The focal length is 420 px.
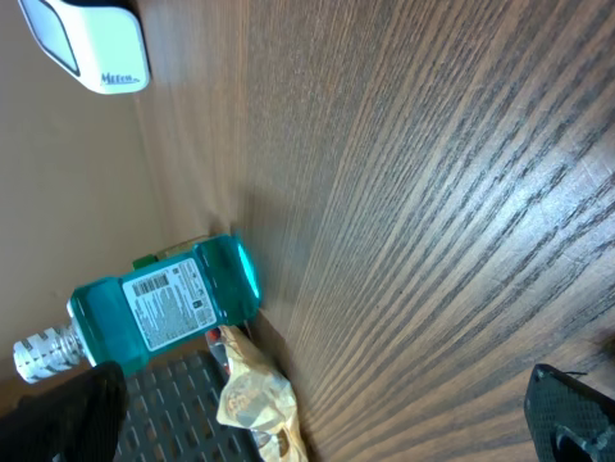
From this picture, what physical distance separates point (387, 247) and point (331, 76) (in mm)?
64

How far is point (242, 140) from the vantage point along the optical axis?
0.26 metres

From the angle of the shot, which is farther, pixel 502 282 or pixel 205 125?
pixel 205 125

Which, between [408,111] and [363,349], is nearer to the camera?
[408,111]

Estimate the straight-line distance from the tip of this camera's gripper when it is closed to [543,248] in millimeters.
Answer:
59

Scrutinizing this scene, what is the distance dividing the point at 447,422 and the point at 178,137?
1.221ft

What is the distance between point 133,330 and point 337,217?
216 millimetres

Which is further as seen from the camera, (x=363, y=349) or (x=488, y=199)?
(x=363, y=349)

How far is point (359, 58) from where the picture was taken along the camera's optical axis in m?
0.13

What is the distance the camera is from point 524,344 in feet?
0.35

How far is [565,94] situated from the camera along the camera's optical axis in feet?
0.25

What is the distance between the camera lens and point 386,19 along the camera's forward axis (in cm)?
11.2

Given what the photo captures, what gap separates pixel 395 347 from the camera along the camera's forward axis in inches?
6.80

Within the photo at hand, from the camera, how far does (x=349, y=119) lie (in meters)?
0.14

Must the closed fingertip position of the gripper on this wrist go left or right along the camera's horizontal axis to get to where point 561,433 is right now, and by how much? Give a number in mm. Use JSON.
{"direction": "right", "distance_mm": 46}

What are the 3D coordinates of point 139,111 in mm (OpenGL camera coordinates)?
(-249, 178, -626)

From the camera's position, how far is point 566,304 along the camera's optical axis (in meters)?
0.09

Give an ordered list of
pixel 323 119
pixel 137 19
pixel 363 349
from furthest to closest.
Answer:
pixel 137 19 > pixel 363 349 > pixel 323 119

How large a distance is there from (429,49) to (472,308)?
2.90 inches

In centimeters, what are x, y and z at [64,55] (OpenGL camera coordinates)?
(-24.3, 17.6, -42.6)

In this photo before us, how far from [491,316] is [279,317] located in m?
0.22

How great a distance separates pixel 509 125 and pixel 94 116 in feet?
2.24

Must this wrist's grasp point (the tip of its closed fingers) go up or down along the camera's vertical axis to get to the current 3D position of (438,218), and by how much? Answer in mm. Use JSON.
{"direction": "up", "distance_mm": 38}

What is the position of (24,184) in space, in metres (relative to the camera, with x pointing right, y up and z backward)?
(-0.444, 0.074, -0.670)

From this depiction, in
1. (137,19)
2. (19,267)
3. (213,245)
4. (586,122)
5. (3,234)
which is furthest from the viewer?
(19,267)

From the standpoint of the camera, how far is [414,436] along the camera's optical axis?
18.7 cm

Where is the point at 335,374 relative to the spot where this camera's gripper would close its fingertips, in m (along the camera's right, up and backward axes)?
(0.013, -0.053, -0.160)
